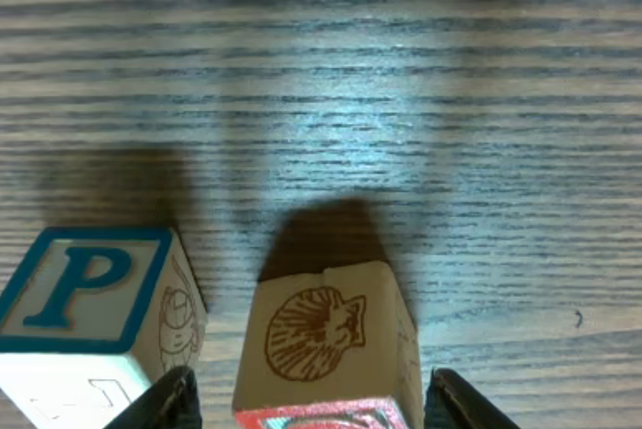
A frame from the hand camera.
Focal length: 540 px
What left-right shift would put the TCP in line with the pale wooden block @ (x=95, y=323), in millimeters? left 37
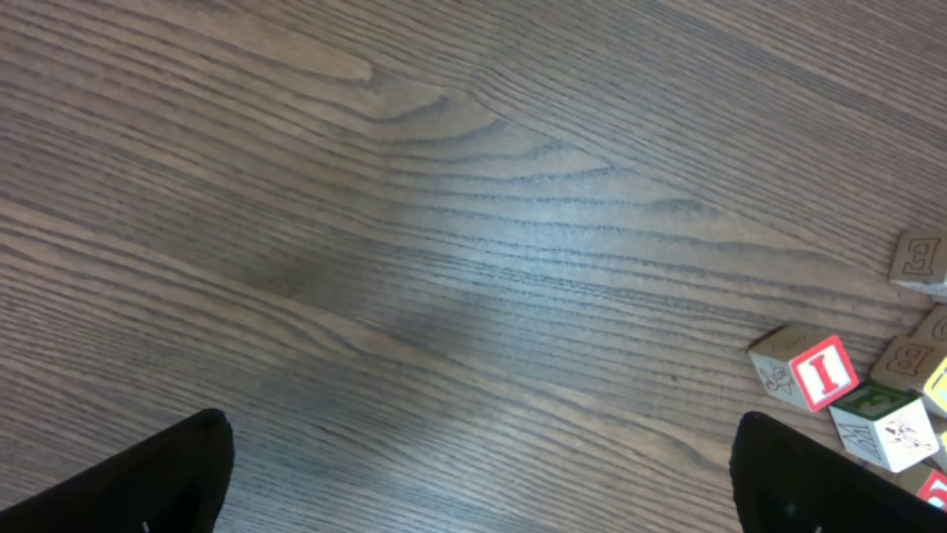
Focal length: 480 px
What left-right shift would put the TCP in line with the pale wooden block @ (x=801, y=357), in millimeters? right 161
